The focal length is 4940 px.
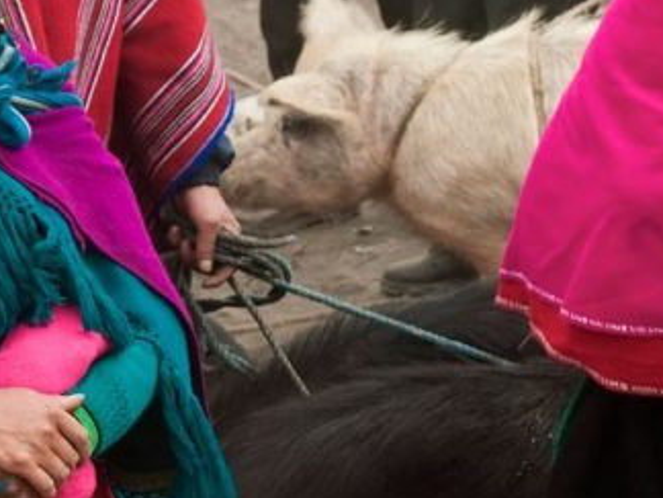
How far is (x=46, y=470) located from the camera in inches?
251

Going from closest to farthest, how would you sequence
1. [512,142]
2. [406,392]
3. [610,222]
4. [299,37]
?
[610,222], [406,392], [512,142], [299,37]

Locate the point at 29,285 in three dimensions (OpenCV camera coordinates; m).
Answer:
(-0.40, 0.05, 6.61)

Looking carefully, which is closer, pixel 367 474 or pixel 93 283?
pixel 93 283

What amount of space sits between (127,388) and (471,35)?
27.9ft

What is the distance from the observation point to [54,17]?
8.51 meters

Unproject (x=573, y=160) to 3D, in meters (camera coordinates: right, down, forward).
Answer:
(0.38, -0.14, 7.84)

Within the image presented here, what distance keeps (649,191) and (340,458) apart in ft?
5.19

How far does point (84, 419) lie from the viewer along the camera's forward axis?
657cm

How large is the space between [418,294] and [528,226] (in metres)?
6.40

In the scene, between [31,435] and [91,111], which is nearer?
[31,435]

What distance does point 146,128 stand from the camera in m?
8.75

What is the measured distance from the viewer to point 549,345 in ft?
25.9

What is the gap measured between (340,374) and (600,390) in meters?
2.06

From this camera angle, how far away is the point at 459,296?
10372 millimetres

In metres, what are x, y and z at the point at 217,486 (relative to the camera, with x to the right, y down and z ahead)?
(-0.16, 0.34, 7.14)

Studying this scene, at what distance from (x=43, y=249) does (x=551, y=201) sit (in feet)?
5.05

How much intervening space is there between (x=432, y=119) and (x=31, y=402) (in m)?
6.53

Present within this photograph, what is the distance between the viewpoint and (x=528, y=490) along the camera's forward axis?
8861 millimetres

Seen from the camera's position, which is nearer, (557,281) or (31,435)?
(31,435)

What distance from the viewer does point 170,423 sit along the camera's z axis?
6903mm

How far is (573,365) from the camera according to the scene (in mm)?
8710

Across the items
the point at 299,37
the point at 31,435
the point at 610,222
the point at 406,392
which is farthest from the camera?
the point at 299,37
